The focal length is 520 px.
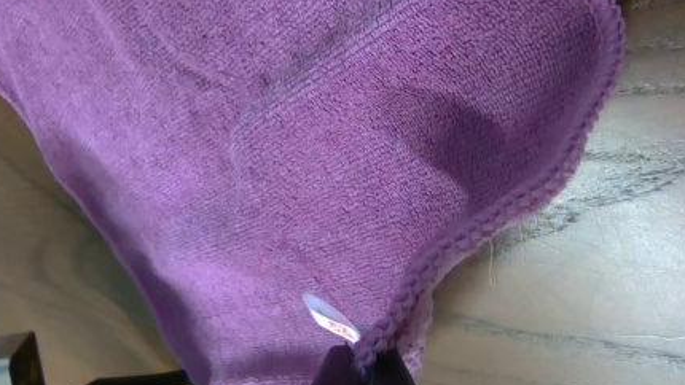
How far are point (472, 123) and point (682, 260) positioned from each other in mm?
62

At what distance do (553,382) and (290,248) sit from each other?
10.6 cm

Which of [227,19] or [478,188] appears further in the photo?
[227,19]

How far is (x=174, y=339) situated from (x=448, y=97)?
24.1 centimetres

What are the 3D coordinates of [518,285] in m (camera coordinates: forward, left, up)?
(0.158, -0.055, -0.029)

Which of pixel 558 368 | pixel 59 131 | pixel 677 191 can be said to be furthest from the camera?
pixel 59 131

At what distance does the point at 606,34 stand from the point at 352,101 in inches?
2.81

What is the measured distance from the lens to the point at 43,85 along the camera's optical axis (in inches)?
10.17

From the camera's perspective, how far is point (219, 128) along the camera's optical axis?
0.200 meters

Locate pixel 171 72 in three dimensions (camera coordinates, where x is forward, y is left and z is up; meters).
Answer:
(0.200, 0.066, 0.046)

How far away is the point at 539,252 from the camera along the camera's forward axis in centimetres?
14.8

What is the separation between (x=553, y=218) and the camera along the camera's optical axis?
0.462ft

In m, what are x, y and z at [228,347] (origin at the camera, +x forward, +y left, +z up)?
(0.280, 0.061, -0.084)

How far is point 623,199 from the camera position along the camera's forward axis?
0.127 metres

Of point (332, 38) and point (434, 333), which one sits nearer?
point (332, 38)

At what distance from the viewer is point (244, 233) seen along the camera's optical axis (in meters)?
0.216

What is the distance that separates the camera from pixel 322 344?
0.752 feet

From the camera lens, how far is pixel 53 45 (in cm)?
23.9

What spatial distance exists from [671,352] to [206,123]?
17.2 centimetres

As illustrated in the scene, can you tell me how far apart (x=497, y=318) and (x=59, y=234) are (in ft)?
1.071

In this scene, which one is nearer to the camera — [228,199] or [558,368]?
[558,368]

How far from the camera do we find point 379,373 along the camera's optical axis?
0.078m

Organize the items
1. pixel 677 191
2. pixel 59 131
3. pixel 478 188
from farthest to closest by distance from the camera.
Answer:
pixel 59 131, pixel 478 188, pixel 677 191
